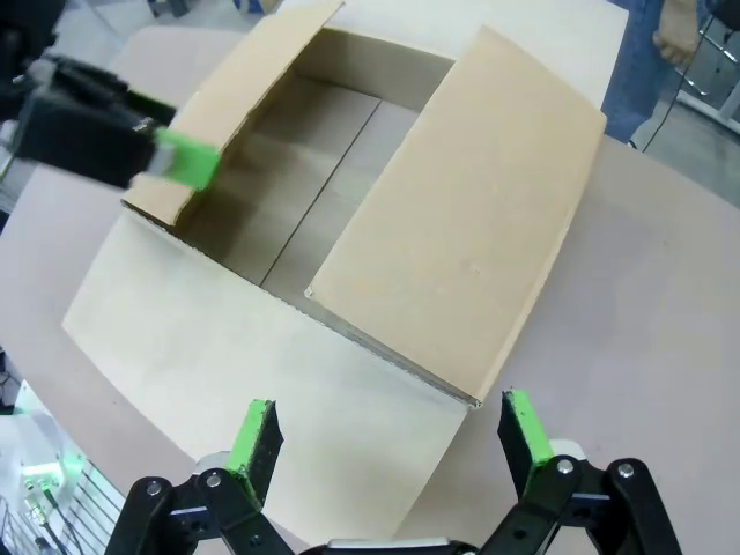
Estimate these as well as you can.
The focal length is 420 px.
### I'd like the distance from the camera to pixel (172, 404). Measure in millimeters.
Roughly 279 millimeters.

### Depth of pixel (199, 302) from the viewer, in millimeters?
Roughly 298 millimeters.

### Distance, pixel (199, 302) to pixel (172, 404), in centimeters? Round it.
Roughly 8 centimeters.

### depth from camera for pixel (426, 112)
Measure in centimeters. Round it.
Roughly 25 centimeters.

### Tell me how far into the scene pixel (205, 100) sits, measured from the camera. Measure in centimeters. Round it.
Roughly 34 centimeters.

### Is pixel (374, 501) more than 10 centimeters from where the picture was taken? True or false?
True.

